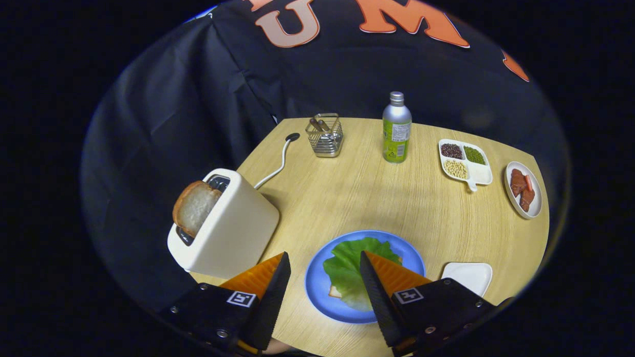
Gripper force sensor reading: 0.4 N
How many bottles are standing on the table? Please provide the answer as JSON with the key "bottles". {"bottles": 1}
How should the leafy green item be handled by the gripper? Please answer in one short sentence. It should be held with a light grip, as it is easily torn or crushed.
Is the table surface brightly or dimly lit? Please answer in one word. Brightly
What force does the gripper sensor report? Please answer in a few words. It reports 0.4 N.
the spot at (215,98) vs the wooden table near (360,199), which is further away the spot at (215,98)
